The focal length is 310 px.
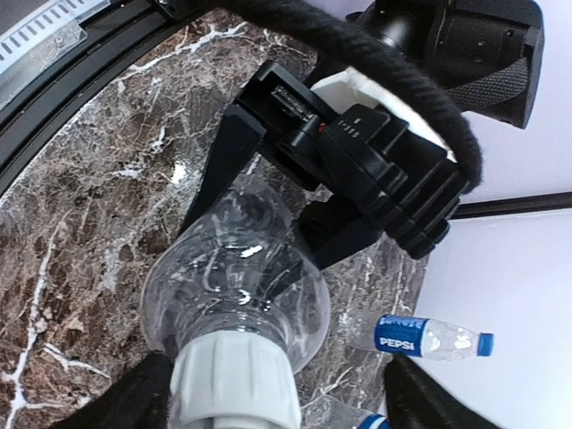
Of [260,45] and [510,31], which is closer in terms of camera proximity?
[510,31]

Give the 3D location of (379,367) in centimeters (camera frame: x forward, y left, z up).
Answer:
(52.9, -20.0, -29.9)

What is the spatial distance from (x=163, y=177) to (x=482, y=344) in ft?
1.367

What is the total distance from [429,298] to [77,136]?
29.61 inches

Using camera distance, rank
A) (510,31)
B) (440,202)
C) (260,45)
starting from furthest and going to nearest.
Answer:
(260,45) → (510,31) → (440,202)

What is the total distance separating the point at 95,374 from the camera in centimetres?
22.9

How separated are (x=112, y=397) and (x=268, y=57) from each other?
1.454 ft

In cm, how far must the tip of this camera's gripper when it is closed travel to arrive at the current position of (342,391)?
45.0

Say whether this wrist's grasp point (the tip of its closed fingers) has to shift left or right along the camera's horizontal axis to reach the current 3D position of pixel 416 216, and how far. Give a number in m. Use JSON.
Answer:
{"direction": "right", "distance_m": 0.031}

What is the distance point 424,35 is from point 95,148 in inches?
11.22

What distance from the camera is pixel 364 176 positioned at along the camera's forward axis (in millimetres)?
65

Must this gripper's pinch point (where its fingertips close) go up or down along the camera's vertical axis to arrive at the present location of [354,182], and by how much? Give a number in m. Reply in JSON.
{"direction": "up", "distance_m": 0.059}

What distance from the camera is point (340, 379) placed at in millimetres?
451

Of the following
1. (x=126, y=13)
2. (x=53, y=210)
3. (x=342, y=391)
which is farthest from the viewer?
(x=342, y=391)

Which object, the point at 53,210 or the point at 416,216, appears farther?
the point at 53,210

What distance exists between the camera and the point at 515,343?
0.449 meters

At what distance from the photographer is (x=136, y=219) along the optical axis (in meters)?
0.276

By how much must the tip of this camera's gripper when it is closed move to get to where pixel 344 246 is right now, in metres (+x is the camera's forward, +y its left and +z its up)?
(0.059, -0.034, 0.036)

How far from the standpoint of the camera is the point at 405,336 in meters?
0.367

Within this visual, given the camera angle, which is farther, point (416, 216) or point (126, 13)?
point (126, 13)

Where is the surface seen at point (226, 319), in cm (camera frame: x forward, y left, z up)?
(8.4, 1.5, -3.0)

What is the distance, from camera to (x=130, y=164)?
10.84 inches

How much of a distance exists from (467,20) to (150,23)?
0.329 m

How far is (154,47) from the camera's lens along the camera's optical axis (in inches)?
11.64

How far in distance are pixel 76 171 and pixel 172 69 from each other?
0.521ft

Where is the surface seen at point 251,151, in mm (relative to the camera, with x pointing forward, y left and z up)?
(130, 11, 28)

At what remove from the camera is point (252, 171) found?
1.198ft
